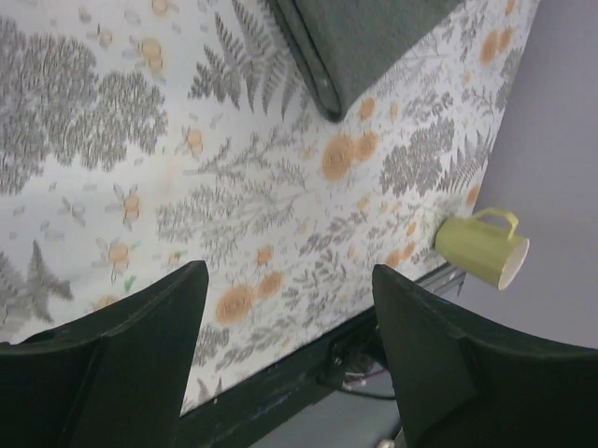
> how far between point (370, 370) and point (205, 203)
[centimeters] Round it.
45 cm
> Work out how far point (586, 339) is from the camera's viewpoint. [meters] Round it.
0.60 m
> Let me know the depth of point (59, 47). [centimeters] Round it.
19 cm
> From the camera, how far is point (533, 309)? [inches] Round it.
26 in
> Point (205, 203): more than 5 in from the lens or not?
Yes
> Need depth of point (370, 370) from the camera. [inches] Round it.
24 in
